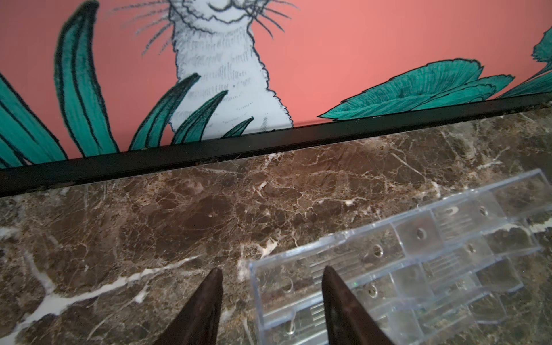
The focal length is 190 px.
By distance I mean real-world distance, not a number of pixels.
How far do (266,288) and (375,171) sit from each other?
16.7 cm

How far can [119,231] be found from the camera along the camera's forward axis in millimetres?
162

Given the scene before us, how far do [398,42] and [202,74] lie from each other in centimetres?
18.0

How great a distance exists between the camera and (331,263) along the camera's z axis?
17.8 cm

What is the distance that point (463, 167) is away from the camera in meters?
0.248

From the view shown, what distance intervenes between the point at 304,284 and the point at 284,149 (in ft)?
0.426

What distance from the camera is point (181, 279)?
0.513 feet

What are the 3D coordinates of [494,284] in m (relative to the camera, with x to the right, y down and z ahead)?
(0.228, 0.112, 0.197)

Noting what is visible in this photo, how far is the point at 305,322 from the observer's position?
0.158 meters

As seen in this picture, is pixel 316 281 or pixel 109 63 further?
pixel 316 281

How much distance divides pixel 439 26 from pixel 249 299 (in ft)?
0.921

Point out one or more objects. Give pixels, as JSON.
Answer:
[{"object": "clear acrylic tiered stand", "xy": [418, 262]}]

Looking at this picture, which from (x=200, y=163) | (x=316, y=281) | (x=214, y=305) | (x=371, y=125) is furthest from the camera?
(x=371, y=125)

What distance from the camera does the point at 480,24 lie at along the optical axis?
0.617ft

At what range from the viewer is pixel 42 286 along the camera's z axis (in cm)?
14.1

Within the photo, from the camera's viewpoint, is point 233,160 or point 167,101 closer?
point 167,101

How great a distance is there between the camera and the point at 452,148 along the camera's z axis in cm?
25.8

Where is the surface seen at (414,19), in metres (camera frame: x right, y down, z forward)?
(0.122, -0.116, 0.163)
